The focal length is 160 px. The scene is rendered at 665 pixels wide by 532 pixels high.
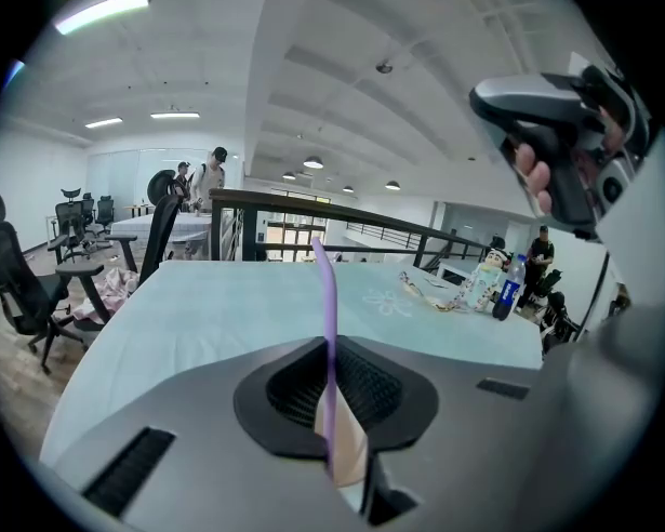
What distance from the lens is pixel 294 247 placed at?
852 mm

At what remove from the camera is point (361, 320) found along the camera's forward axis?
0.36 metres

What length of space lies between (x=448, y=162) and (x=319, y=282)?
253.52 inches

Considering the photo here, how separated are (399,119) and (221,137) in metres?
4.69

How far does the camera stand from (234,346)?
0.23 m

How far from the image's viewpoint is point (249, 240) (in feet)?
2.27

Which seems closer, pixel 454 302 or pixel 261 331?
pixel 261 331

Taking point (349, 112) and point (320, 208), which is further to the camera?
point (349, 112)

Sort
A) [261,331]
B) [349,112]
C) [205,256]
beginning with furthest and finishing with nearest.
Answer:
[349,112], [205,256], [261,331]

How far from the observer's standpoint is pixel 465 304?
492 millimetres

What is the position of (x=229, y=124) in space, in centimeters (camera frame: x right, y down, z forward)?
(-278.9, -381.8, 307.5)

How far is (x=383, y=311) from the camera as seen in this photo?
0.40 meters

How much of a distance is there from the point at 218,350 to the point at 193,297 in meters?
0.19

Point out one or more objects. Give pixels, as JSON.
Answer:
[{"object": "thin purple straw", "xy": [327, 314]}, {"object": "blue bottle", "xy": [510, 288]}, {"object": "pale beige cup", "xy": [350, 448]}, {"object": "small doll", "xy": [482, 288]}]

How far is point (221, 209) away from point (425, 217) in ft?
21.01

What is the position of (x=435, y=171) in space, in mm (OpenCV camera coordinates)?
(3613, -3290, 4645)

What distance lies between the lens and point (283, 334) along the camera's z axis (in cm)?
28.1

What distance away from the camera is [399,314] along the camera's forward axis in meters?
0.40
